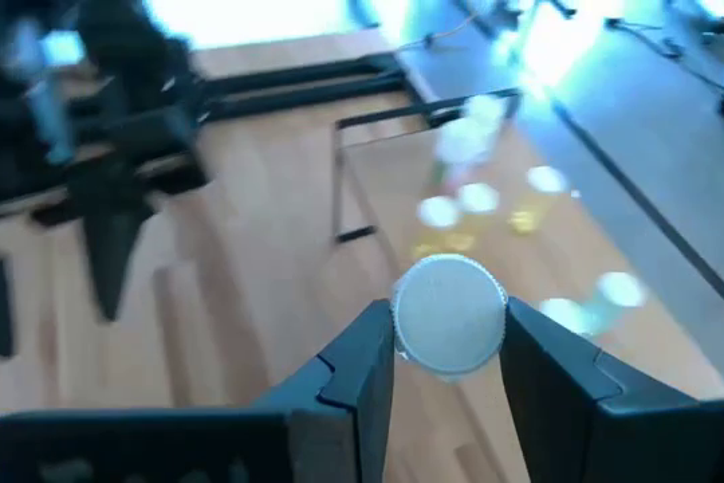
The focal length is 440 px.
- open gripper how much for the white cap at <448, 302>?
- 25 mm
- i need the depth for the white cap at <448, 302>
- 98 mm
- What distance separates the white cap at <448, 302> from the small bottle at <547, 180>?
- 273 mm
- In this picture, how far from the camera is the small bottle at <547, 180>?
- 344 mm
